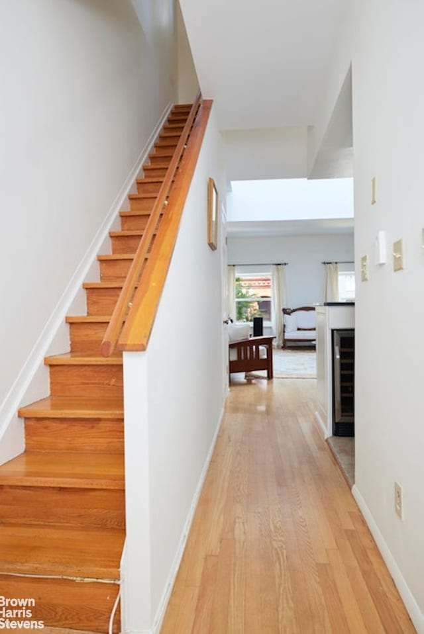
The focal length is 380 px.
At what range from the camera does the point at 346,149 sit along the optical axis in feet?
10.2

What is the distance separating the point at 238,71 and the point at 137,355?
246cm

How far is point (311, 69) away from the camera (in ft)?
8.56

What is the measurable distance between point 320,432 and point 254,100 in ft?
8.93

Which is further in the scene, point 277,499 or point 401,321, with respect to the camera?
point 277,499

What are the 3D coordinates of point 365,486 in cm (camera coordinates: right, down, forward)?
(74, 82, 183)

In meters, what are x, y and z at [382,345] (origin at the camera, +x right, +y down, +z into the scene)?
(0.70, 0.12, 1.56)

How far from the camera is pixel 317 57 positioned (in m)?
2.49

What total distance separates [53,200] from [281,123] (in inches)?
88.9

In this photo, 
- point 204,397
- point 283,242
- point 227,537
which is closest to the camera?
point 227,537

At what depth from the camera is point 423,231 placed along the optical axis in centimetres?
114

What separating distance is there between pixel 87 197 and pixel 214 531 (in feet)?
7.16

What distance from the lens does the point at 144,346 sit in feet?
3.66

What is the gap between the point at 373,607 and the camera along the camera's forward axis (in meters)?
1.28

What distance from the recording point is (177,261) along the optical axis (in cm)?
166

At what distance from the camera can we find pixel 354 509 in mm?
1886

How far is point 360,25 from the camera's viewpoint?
180 centimetres

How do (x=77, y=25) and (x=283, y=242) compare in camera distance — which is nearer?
(x=77, y=25)

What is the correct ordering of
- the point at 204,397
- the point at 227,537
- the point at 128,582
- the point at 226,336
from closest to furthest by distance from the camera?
the point at 128,582 → the point at 227,537 → the point at 204,397 → the point at 226,336

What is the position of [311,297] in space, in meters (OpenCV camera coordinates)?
(2.47, -0.49, 9.42)

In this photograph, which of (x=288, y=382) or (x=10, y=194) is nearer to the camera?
(x=10, y=194)

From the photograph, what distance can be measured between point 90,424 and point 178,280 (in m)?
0.74

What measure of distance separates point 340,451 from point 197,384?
1.16m
